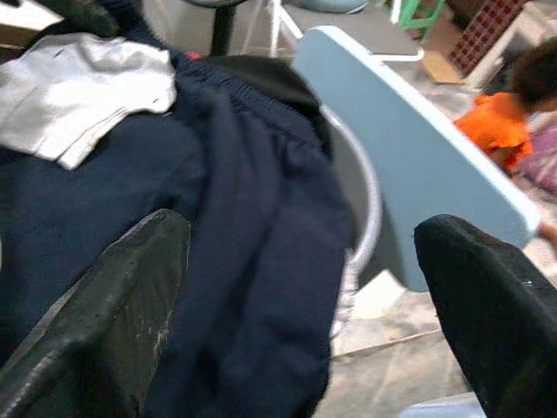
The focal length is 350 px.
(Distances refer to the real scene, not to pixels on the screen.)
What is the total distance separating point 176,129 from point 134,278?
0.793 feet

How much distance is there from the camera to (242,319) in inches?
9.05

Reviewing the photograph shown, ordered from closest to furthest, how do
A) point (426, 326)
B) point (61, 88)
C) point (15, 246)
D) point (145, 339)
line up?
point (145, 339) → point (15, 246) → point (61, 88) → point (426, 326)

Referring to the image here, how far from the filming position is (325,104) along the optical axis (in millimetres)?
487

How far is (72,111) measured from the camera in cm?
27.4

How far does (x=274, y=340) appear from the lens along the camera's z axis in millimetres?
230

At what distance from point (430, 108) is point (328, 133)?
0.116 metres

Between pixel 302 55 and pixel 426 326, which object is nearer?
pixel 302 55

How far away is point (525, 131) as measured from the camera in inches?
43.16

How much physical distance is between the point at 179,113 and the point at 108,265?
26.3 centimetres

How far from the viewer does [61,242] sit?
22.0 centimetres

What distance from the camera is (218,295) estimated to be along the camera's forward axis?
226 millimetres

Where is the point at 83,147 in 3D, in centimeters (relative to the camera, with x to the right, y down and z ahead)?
(-14.3, -4.3, 25.9)

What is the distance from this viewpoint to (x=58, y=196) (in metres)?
0.236

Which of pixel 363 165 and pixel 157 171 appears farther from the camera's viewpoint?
pixel 363 165

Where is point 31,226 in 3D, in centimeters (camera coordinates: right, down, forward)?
(-15.6, 1.3, 22.4)

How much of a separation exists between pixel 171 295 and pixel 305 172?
0.852ft

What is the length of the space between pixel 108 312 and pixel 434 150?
15.30 inches

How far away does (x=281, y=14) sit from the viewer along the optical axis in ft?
3.074

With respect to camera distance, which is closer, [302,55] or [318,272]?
[318,272]

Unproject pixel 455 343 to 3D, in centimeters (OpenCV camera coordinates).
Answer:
(4.3, 3.3, 8.5)

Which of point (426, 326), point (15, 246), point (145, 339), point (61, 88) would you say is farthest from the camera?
point (426, 326)

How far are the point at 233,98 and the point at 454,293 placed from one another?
305 millimetres
